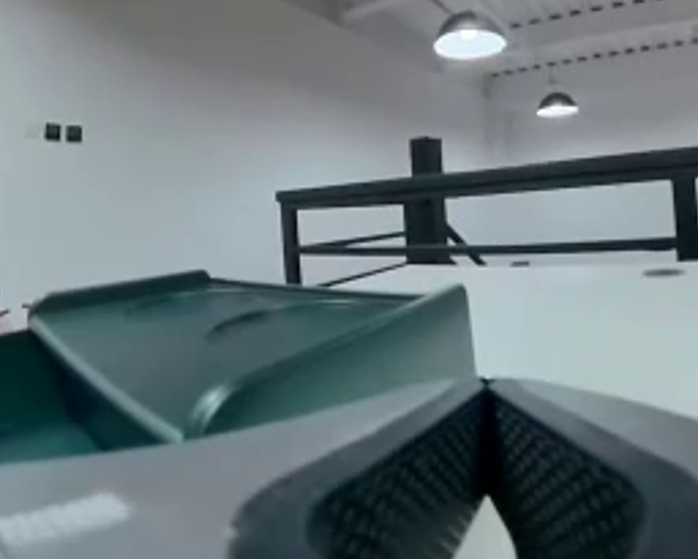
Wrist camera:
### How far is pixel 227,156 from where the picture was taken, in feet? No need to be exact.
The z-distance from the camera to pixel 227,156 is 8 feet.

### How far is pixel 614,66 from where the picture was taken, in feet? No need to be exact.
The z-distance from the camera to pixel 614,66 is 12 feet.

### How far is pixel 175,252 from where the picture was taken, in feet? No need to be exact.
The z-distance from the camera to pixel 175,252 is 7 feet.

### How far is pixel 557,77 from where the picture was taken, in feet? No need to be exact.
The z-distance from the camera to pixel 557,77 is 13 feet.

